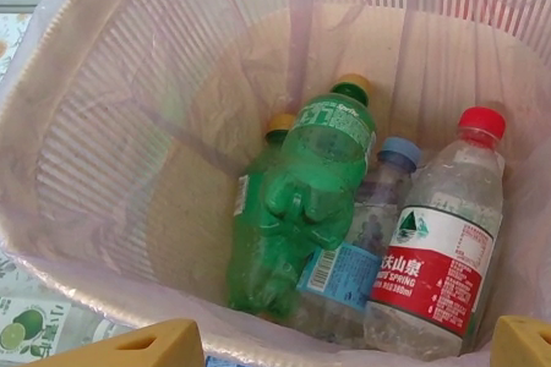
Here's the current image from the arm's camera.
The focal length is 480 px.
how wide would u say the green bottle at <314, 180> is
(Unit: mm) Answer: Best guess: 60 millimeters.
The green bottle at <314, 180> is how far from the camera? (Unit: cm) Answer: The depth is 30.6 centimeters.
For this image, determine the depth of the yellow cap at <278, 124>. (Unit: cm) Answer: It's about 40.7 centimeters away.
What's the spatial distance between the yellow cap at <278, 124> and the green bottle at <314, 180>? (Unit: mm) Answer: Estimated: 116 millimeters.
